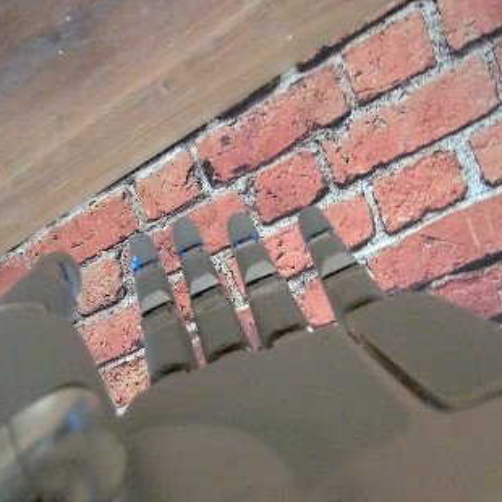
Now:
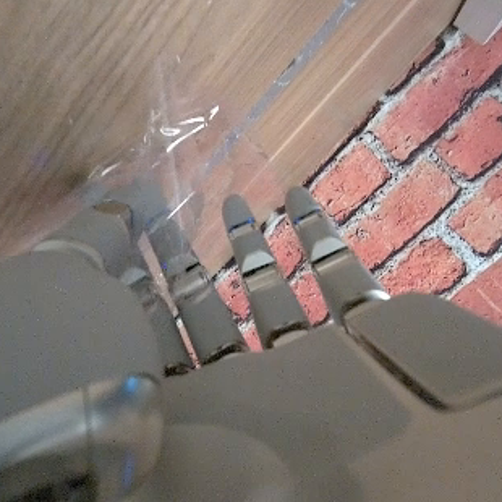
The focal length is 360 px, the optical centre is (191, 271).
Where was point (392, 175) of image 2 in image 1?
[437, 64]
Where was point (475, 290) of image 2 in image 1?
[464, 218]
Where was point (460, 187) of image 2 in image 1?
[501, 101]
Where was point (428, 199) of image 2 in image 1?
[462, 106]
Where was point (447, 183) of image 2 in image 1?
[490, 93]
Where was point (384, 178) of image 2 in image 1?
[427, 65]
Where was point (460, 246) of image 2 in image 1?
[471, 168]
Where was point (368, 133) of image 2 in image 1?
[431, 1]
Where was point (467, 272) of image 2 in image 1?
[465, 198]
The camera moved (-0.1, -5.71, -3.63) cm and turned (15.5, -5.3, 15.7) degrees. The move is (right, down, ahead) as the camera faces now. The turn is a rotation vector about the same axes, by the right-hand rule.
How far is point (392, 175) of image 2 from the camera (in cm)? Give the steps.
In image 1: (437, 64)
Lens distortion: small, but non-square pixels can throw off triangulation
Depth ≈ 46.1 cm
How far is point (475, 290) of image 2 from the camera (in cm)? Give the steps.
In image 1: (464, 218)
Lens distortion: small, but non-square pixels can throw off triangulation
Depth ≈ 43.3 cm
